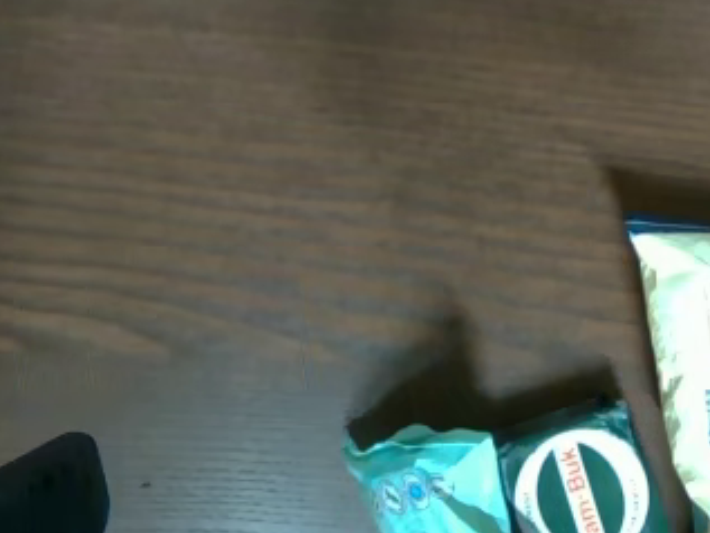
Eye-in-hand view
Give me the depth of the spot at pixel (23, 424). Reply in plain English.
The depth at the spot at pixel (23, 424) is 32.3 cm.
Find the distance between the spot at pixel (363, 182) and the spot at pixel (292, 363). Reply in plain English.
The 3D distance between the spot at pixel (363, 182) and the spot at pixel (292, 363) comes to 8.4 cm.
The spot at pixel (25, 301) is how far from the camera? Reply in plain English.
From the lens, the spot at pixel (25, 301) is about 32.4 cm away.
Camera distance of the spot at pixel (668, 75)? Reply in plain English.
The depth of the spot at pixel (668, 75) is 31.7 cm.
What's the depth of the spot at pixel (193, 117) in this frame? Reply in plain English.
Relative to the camera, the spot at pixel (193, 117) sits at a depth of 32.4 cm.
